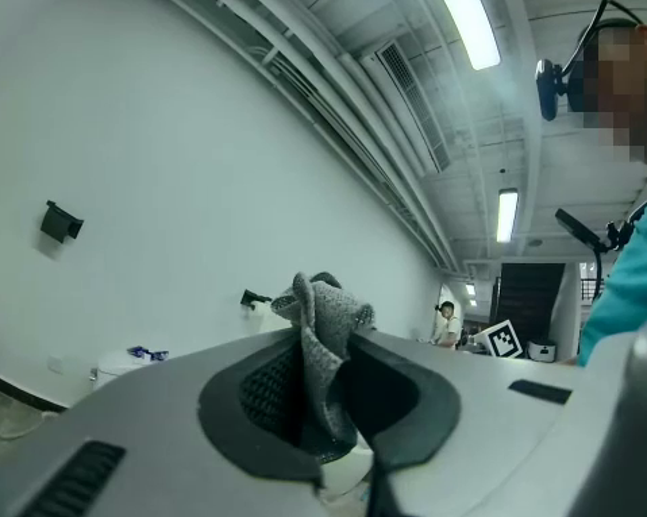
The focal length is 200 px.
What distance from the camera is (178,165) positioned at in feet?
2.875

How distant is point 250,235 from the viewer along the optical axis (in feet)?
4.056

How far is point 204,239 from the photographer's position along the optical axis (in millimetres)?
1037

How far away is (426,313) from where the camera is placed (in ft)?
12.659

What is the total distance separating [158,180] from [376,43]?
1.622 metres

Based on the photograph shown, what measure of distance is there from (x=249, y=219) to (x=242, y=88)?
0.922 metres

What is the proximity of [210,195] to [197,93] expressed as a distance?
2.113ft

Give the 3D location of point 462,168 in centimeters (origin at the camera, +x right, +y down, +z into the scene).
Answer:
(152.9, -93.7, 183.0)

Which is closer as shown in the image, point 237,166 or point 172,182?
point 172,182

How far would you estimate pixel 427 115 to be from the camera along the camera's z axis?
123.9cm

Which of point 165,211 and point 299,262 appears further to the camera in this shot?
point 299,262

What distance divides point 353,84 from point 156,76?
4.042 feet

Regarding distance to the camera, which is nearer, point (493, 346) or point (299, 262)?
point (493, 346)

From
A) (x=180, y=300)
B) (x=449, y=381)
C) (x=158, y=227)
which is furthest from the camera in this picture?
(x=180, y=300)

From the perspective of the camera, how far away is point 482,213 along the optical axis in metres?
2.412

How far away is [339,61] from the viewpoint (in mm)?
943

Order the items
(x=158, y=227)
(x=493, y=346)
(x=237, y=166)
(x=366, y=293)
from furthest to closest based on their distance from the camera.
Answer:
(x=366, y=293) → (x=237, y=166) → (x=158, y=227) → (x=493, y=346)

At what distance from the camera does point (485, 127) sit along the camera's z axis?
1279mm

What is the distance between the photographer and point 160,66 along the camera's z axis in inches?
25.39

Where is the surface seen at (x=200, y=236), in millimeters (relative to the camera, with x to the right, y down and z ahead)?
(-678, -104, 1018)

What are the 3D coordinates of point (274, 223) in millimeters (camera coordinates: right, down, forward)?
(-334, -237, 1355)

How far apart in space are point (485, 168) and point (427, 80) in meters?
1.183

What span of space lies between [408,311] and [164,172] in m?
3.450
